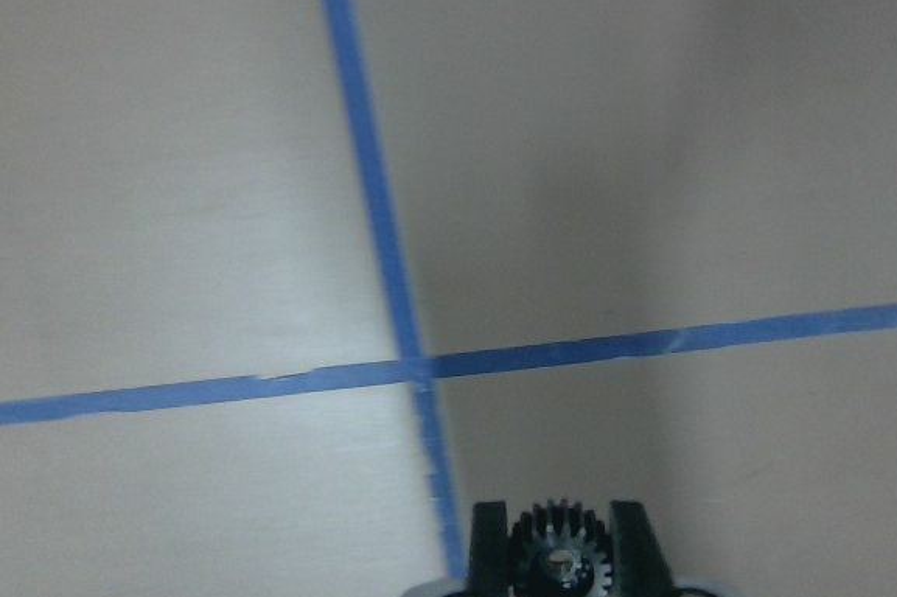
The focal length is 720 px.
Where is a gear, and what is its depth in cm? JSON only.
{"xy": [561, 563], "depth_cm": 13.3}
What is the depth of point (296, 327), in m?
0.311
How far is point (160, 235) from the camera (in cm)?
30.0
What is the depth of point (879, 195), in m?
0.289
